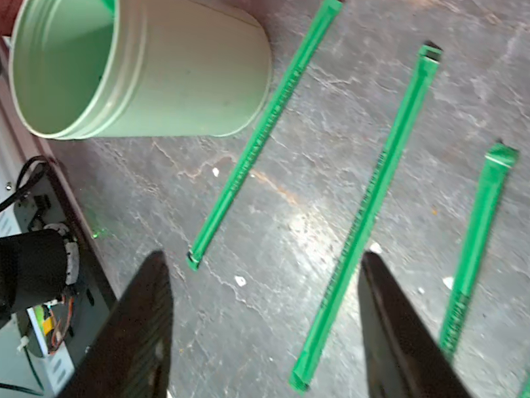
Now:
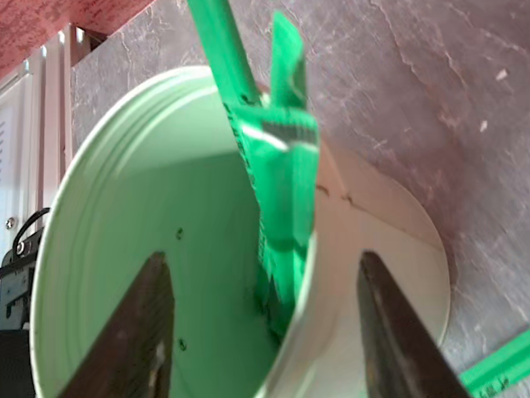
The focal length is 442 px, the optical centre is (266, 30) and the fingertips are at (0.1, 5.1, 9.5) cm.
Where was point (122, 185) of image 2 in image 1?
[50, 53]
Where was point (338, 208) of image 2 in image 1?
out of view
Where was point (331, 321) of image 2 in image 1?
[140, 25]
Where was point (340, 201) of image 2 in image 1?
out of view
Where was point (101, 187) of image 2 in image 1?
[36, 54]
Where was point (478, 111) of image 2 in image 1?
out of view
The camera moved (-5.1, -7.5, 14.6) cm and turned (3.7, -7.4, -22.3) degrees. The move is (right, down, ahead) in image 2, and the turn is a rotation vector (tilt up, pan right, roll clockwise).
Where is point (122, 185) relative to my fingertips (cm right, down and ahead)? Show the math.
Match in image 1: (50, 53)
Lens distortion: small
With the camera's turn undone = (50, 53) rotated by (-3.7, 7.4, 22.3) degrees = (117, 10)
Disparity in y = 10 - 185 = -175 px
Pixels from centre = 10 - 30 = -20 px
Depth = (focal length × move down - pixels from centre × move ahead) / disparity = (442 × (-7.5) - (-20) × 14.6) / (-175) = (-3315 - (-292)) / (-175) = -3023 / (-175) = 17.3 cm
Right of the camera ≈ -5.6 cm
Down from the camera ≈ 5.7 cm
From the fingertips = (right, down, depth) - fingertips = (-5.6, 5.7, 17.3) - (0.1, 5.1, 9.5) = (-5.7, 0.6, 7.8) cm
Between the fingers? no
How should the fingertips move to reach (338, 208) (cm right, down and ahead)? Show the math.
Match in image 1: out of view, so can't triangulate
Depth ≈ 11.7 cm
Right of the camera ≈ 1.9 cm
Down from the camera ≈ 4.4 cm
From the fingertips = (right, down, depth) - fingertips = (1.9, 4.4, 11.7) - (0.1, 5.1, 9.5) = (1.8, -0.7, 2.2) cm
Between the fingers? no
